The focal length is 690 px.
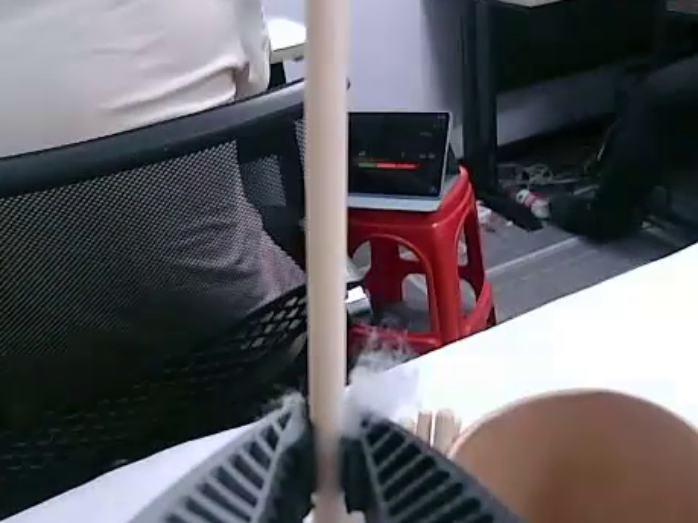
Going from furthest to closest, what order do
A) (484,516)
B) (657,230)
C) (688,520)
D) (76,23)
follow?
(657,230)
(76,23)
(688,520)
(484,516)

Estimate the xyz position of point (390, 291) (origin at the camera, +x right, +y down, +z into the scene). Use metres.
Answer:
(0.109, 0.079, 1.823)

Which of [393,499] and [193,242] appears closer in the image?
[393,499]

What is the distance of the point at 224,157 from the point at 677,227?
176.9 cm

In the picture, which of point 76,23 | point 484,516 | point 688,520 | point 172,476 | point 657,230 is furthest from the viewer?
point 657,230

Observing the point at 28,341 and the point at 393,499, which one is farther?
the point at 28,341

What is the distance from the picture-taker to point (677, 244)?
1992mm

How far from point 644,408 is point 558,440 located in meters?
0.028

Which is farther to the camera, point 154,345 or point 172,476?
point 154,345

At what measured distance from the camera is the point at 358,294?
827mm

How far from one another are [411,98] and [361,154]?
30.48 inches

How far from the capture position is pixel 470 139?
7.312ft

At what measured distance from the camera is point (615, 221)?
205.2cm

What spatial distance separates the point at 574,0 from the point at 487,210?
70.7 cm

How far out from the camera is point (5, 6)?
1.804 ft

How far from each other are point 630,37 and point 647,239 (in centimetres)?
77.0

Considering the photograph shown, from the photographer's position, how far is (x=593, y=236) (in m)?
2.104

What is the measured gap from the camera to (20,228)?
56.8cm

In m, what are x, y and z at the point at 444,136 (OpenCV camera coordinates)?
(0.196, -0.256, 1.410)

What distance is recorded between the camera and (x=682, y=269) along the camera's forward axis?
22.15 inches

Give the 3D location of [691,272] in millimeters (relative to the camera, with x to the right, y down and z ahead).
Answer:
(279, 9, 558)

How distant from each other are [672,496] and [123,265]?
53.2cm

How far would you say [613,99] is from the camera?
2.491 meters
